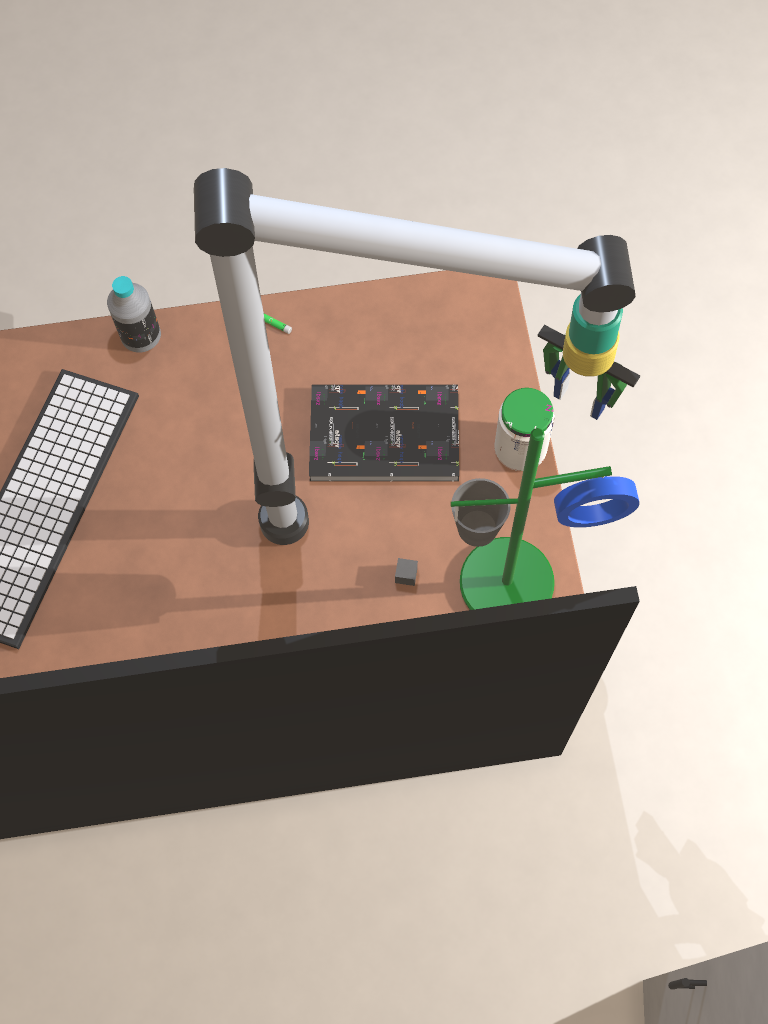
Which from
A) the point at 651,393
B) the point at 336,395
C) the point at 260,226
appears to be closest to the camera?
the point at 260,226

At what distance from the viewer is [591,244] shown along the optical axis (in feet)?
4.591

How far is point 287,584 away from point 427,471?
270 millimetres

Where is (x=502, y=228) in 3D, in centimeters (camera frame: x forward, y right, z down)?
(291.2, 25.9, -62.1)

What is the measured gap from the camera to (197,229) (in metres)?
1.234

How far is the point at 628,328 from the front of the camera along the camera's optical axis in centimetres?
281.3

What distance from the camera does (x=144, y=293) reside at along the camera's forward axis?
2.016m

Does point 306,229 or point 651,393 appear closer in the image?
point 306,229

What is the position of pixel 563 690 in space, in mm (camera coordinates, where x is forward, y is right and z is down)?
(2001, 270, 269)

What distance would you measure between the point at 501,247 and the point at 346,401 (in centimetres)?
72.8

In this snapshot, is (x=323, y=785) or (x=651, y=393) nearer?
(x=323, y=785)

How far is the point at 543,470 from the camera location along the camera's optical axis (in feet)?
6.613

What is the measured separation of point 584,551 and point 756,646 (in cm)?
37.3

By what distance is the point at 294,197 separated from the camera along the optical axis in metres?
2.952

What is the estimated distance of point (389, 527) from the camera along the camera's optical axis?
198.5 centimetres

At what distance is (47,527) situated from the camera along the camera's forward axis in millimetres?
1976

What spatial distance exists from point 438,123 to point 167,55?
26.06 inches
